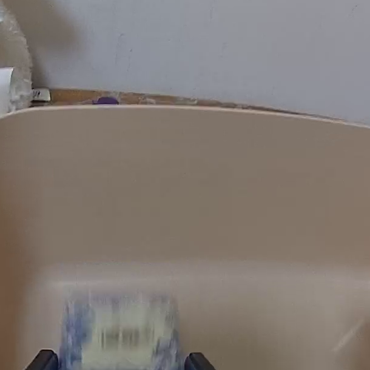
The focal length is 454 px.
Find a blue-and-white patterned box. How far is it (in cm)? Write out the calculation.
Pixel: (122, 349)
Edge pixels: (59, 355), (181, 354)
Span in pixels = sqrt((181 - 59)^2 + (355 - 354)^2) = 122 px
Physical span: about 4.1 cm
Depth = focal length * physical span / span in pixels = 454 * 4.1 / 122 = 15.3 cm
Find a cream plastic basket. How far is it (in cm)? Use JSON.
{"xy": [183, 161], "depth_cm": 23.6}
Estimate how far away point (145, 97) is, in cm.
47.3
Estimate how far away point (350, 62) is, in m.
0.426
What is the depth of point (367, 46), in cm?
40.9
